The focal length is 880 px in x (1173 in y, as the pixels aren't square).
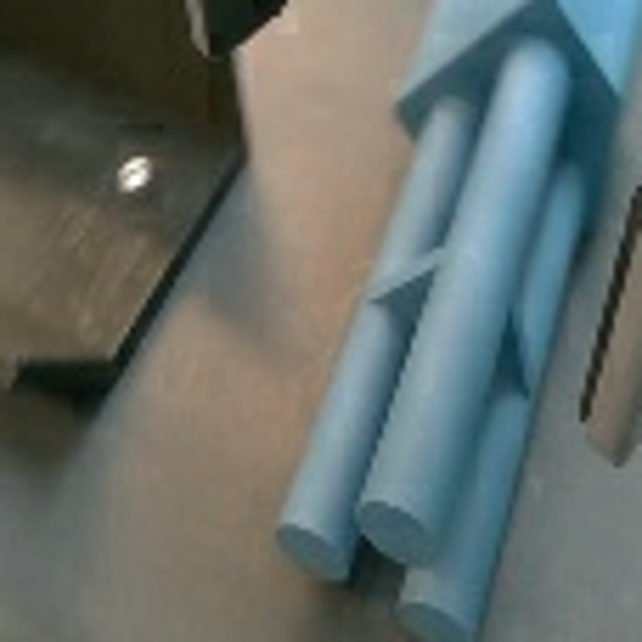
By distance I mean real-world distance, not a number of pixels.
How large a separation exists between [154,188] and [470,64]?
10.4cm

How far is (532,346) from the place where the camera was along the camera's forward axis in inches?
8.85

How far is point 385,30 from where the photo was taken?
32.3 centimetres

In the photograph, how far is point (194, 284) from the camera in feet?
0.894

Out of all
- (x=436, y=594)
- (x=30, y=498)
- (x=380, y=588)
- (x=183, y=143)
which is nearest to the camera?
(x=436, y=594)

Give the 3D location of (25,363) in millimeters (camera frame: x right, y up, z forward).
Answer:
(-72, -8, 219)

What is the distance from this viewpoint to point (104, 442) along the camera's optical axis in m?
0.247

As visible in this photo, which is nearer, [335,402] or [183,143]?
[335,402]

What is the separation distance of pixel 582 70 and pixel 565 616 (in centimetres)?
10.6

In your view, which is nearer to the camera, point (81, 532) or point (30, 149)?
point (81, 532)

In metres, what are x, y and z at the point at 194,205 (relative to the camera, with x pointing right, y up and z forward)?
(-0.039, 0.027, 0.278)

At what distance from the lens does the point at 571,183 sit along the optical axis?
0.246 metres

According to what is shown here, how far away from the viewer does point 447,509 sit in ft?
0.585

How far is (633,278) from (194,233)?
0.599ft

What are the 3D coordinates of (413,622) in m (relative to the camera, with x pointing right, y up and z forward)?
(0.022, -0.053, 0.204)

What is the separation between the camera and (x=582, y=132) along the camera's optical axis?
0.790 ft

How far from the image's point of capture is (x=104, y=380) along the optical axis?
254mm

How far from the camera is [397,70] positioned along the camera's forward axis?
311mm

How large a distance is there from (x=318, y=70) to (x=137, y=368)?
0.109m

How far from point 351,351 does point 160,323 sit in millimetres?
73

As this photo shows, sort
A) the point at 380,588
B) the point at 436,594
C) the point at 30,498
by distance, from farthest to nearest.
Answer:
1. the point at 30,498
2. the point at 380,588
3. the point at 436,594

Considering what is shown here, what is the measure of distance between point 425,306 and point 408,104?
78mm

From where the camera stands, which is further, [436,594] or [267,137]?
[267,137]
